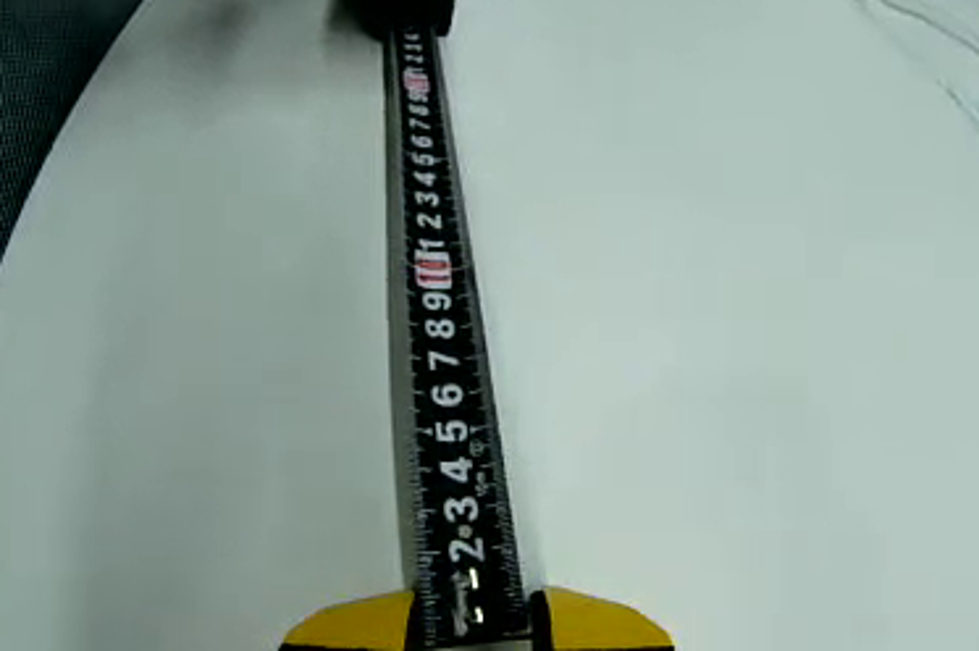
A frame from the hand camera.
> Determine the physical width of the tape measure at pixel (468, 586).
That'd be about 0.023 m.
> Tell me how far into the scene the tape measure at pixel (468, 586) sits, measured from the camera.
The tape measure at pixel (468, 586) sits about 0.110 m away.
